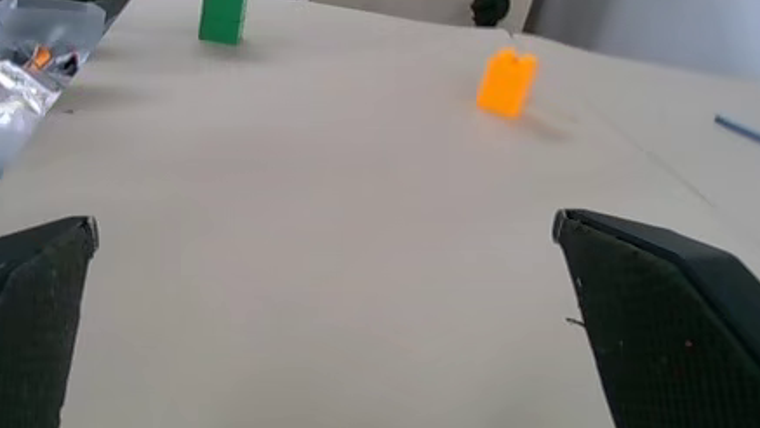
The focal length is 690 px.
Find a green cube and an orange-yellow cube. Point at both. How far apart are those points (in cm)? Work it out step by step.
Green cube: pixel (226, 0), depth ≈ 53.9 cm
Orange-yellow cube: pixel (508, 79), depth ≈ 50.2 cm
Offset across the image ≈ 22.1 cm
Depth offset = 53.9 − 50.2 = 3.7 cm
Straight-line distance = √(offset across the image² + depth offset²) = √(22.1² + 3.7²) = 22.4 cm
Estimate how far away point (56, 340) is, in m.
0.09
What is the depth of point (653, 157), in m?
0.48
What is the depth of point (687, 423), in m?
0.07
